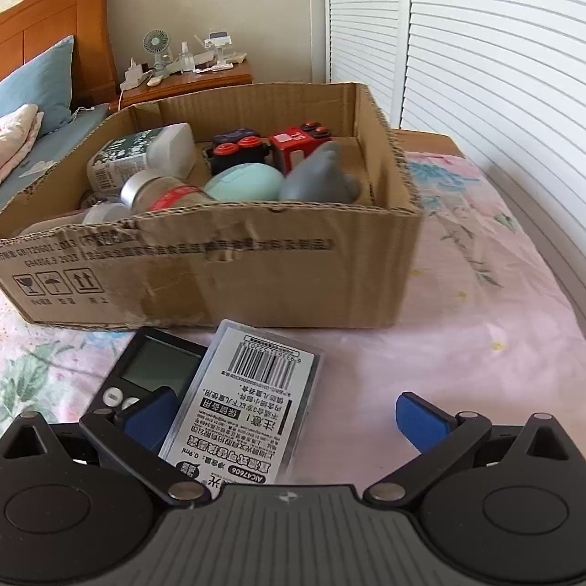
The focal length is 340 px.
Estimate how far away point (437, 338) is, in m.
0.171
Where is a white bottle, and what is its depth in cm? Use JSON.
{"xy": [140, 151], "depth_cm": 22.5}
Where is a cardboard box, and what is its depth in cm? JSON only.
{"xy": [208, 270], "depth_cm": 14.4}
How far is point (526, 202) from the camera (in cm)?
34.1
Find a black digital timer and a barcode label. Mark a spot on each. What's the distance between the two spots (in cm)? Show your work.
Black digital timer: pixel (153, 370), depth ≈ 16.1 cm
Barcode label: pixel (249, 402), depth ≈ 14.4 cm
Gap in the image plane ≈ 5.2 cm
Depth gap = 16.1 - 14.4 = 1.7 cm
Distance = √(gap in the image plane² + depth gap²) = √(5.2² + 1.7²) = 5.5 cm
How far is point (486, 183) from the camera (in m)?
0.273
